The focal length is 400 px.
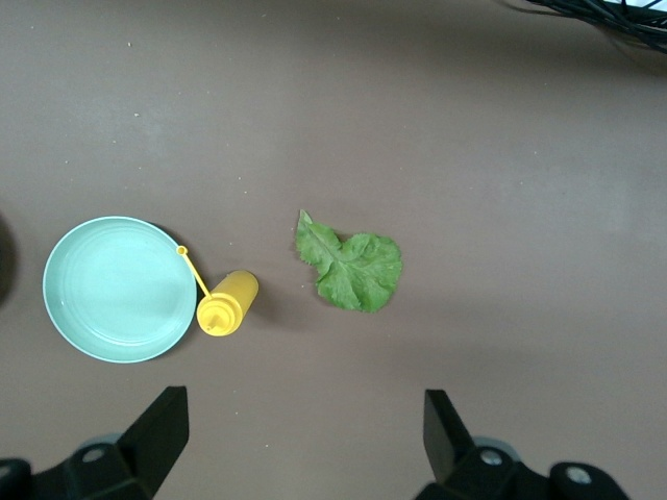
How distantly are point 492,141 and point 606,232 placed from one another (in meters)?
0.22

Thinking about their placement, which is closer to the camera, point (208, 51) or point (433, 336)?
point (208, 51)

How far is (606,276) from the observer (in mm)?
588

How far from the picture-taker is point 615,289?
591 mm

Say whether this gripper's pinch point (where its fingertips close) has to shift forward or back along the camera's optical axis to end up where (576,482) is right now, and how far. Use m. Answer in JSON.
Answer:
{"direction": "back", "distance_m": 0.071}

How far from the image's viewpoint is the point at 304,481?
0.60 meters

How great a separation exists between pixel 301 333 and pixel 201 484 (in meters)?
0.28

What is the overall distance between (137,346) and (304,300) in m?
0.24

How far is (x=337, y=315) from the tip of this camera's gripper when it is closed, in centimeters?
41.3

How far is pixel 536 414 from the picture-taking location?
0.61 metres

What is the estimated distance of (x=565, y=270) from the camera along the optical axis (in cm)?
58.4

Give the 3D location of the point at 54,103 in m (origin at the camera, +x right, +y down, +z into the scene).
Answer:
(-0.367, -0.194, 0.521)

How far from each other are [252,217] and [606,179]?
502 millimetres

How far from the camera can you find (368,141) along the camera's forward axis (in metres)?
0.55

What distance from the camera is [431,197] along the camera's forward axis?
0.56 m

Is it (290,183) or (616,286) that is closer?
(290,183)

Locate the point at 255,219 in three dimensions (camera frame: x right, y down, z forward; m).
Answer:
(-0.110, -0.045, 0.552)

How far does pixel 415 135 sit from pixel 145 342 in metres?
0.47

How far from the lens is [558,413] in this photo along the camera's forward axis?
61.2 centimetres

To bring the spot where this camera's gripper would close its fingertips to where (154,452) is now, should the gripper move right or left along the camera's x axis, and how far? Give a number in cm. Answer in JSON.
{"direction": "left", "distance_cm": 4.4}

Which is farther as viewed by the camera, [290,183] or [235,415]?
[235,415]

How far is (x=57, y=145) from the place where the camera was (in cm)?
52.8

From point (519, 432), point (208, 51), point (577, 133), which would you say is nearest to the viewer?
point (208, 51)

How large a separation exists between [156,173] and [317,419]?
41.5cm

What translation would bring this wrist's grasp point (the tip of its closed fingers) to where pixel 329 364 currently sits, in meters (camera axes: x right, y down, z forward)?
(0.002, 0.103, 0.420)

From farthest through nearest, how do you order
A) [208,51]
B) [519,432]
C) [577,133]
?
[519,432]
[577,133]
[208,51]

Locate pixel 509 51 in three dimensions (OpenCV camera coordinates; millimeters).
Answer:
(234, -271, 540)
